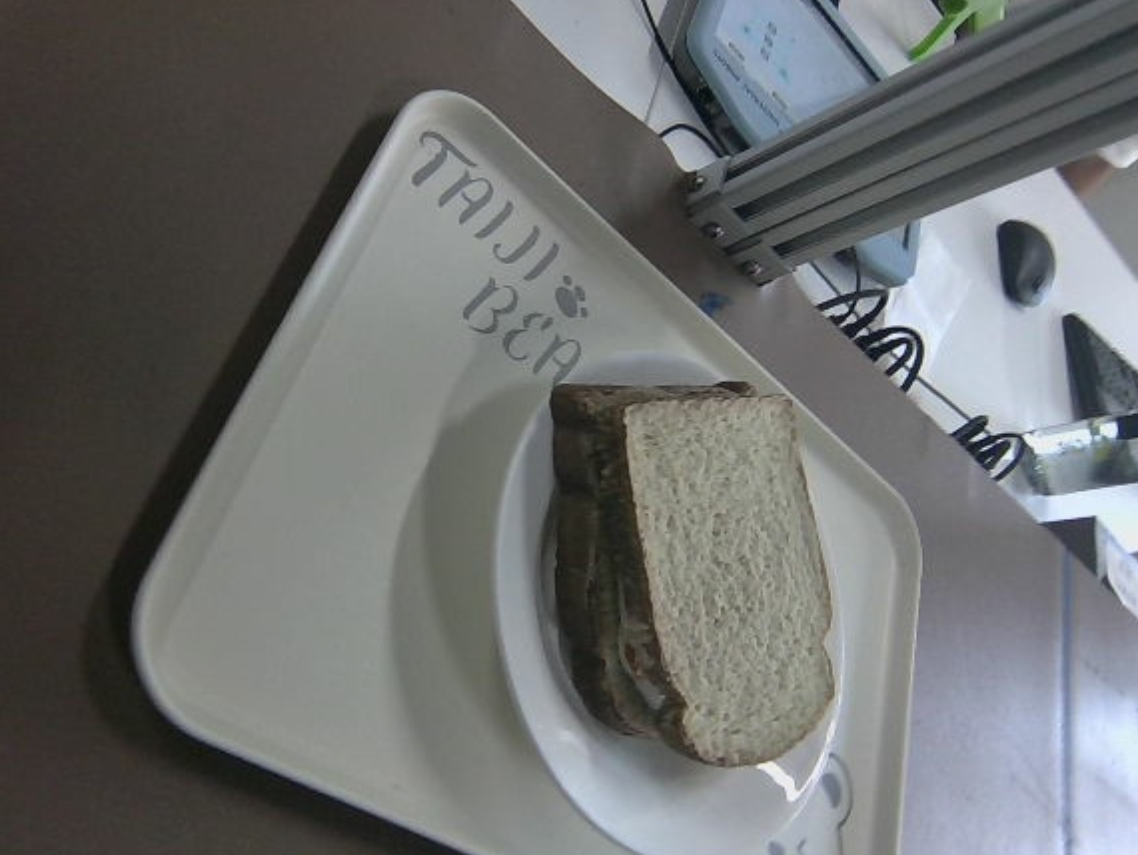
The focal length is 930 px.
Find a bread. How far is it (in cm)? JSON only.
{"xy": [727, 586], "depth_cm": 34.5}
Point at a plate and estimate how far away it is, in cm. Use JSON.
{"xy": [665, 802], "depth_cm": 36.8}
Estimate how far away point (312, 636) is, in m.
0.301
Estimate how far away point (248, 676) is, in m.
0.284
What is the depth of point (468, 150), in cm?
39.3
